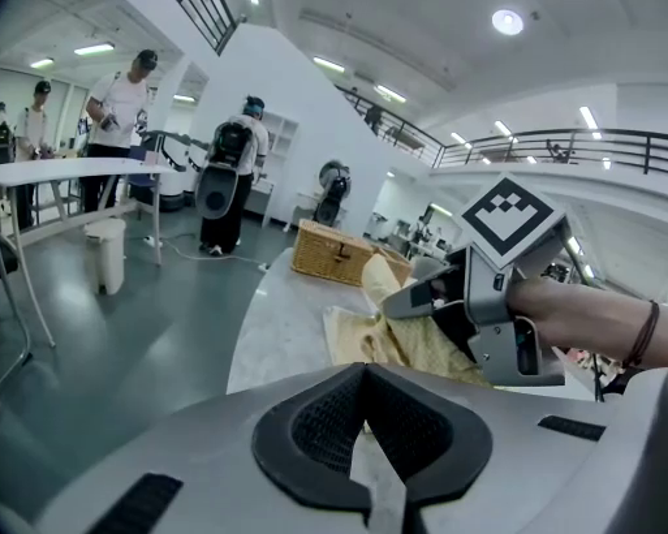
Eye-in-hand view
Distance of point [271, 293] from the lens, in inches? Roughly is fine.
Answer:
Estimated at 13 in.
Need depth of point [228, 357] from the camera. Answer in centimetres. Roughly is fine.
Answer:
Depth: 102 cm.
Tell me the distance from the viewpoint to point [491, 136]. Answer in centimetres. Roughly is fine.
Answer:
Maybe 494 cm.
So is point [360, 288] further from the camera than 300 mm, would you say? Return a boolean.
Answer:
True
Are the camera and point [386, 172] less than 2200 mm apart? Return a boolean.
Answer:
False
